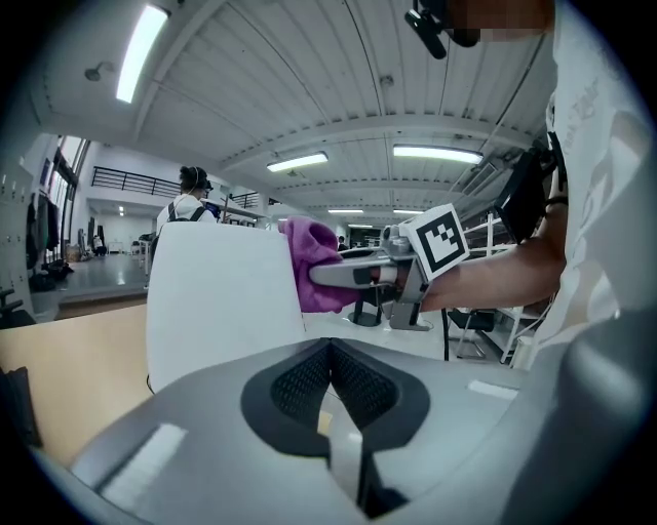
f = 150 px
**Determine whether the spot at pixel [335, 286] is positioned at a distance of less than 0.1 meters from the camera. (Y/N)**
N

**Estimate depth: the spot at pixel [291, 164]. I need it in metres.**
Roughly 2.36 meters.

**The spot at pixel [257, 243] is less than 0.09 meters from camera, true? (Y/N)**
N

**The spot at pixel [409, 198] — depth in metres?**
It's roughly 4.12 meters from the lens.

**Does the spot at pixel [470, 238] sit beyond the 5 meters mark from the camera? (Y/N)**
N

**Depth reading at the spot at pixel [426, 314] in metres?**
Approximately 2.85 meters.

**How far back from the lens is the spot at pixel [200, 155] in metres?**
2.32 meters, roughly.

**If I drew a straight line from the spot at pixel [257, 243] to the spot at pixel [335, 286], how long would it be in metres?**
It's about 0.11 meters.

